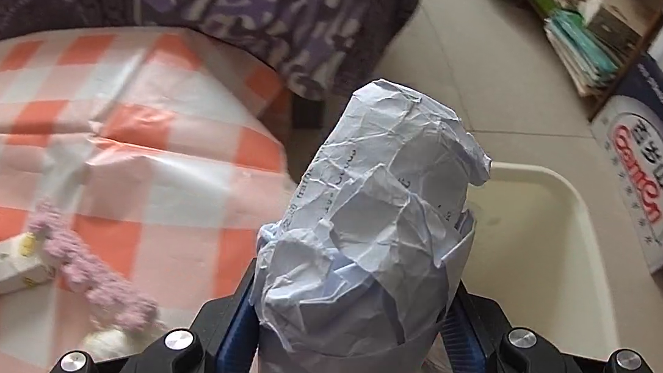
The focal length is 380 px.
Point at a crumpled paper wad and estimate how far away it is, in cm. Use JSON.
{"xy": [373, 240], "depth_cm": 7.6}
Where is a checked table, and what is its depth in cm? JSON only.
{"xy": [127, 161], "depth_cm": 23.7}
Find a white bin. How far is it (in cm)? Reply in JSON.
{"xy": [571, 234], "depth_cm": 27.1}
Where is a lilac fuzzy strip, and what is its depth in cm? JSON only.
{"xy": [93, 274], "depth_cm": 17.6}
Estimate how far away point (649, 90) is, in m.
0.528
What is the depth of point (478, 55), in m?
0.806
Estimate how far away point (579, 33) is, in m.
0.686
